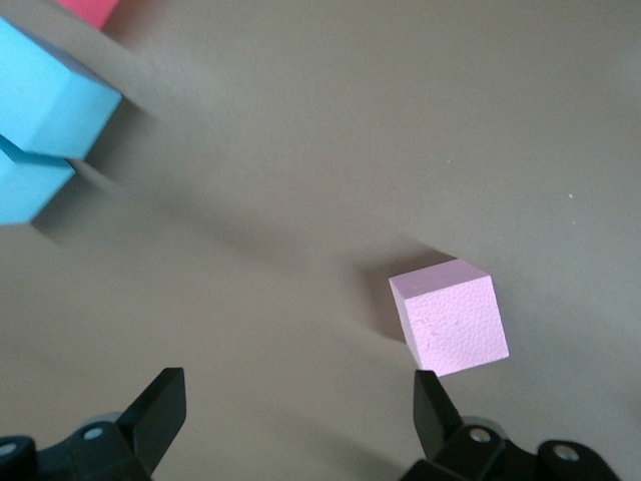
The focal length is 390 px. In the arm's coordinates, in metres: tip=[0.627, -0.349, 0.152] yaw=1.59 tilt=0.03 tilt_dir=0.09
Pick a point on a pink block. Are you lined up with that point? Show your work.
Pink block: pixel (449, 316)
Going straight down, the gripper lands at: (310, 297)
Offset right in the picture ≈ 0.093 m
Offset up in the picture ≈ 0.003 m
Picture right, in the arm's axes = (cos(yaw), sin(yaw)) = (cos(1.59), sin(1.59)) = (-0.019, 1.000)
Picture up, in the arm's axes = (-sin(yaw), cos(yaw)) = (-1.000, -0.019)
Move = offset right * picture right + offset up * picture up = 0.093 * (-0.019, 1.000) + 0.003 * (-1.000, -0.019) = (-0.005, 0.093) m
New position = tip + move = (0.627, -0.349) + (-0.005, 0.093) = (0.622, -0.256) m
Length of the move = sqrt((-0.005)^2 + 0.093^2) = 0.093 m
Lined up (within 0.02 m)? 0.093 >= 0.02, so no
